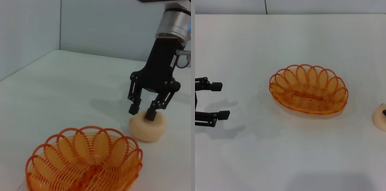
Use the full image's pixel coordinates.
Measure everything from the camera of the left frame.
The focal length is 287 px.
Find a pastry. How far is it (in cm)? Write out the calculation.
Position in the image: (147, 127)
Endpoints: (128, 126), (166, 126)
Span in the image = 166 − 128 = 38 px
True span ≈ 6.3 cm
Depth = focal length × true span ÷ span in the image = 287 × 6.3 ÷ 38 = 47.6 cm
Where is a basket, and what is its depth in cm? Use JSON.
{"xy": [85, 172], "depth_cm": 40.5}
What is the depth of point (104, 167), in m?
0.418
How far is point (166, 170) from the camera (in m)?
0.438
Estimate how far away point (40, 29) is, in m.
0.836
